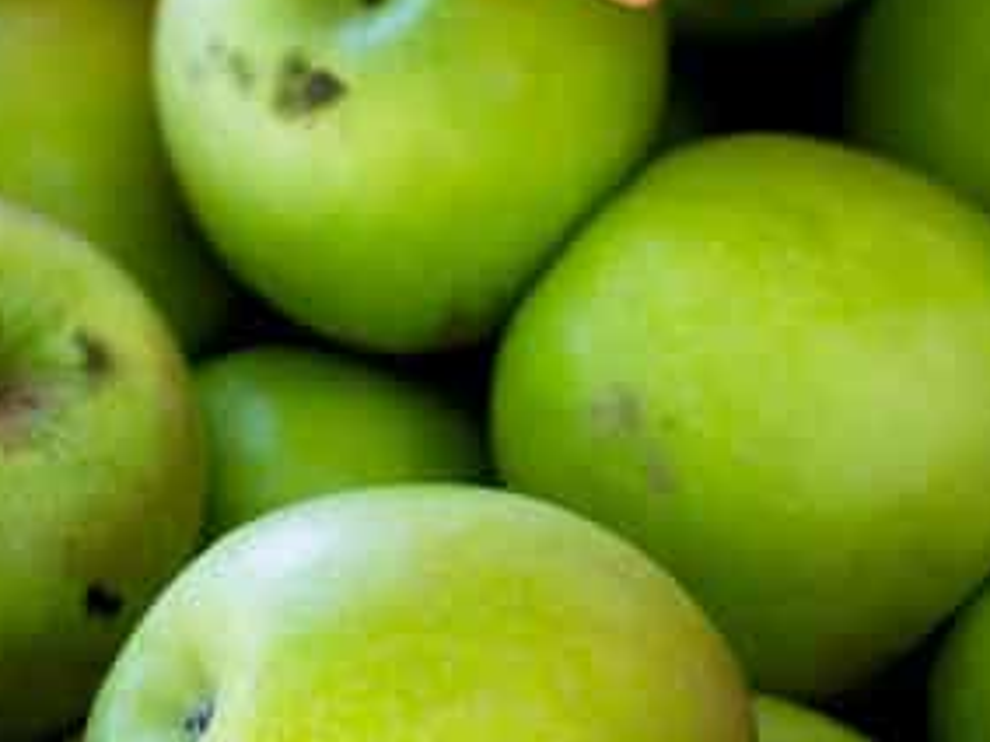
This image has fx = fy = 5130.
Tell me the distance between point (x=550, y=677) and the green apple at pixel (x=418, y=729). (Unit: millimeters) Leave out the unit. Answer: 18
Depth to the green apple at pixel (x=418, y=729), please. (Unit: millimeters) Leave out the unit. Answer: 617
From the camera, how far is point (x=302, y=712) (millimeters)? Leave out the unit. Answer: 618
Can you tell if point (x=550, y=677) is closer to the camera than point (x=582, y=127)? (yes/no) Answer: Yes.
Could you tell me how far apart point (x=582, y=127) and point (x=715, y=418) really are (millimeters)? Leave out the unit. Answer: 55
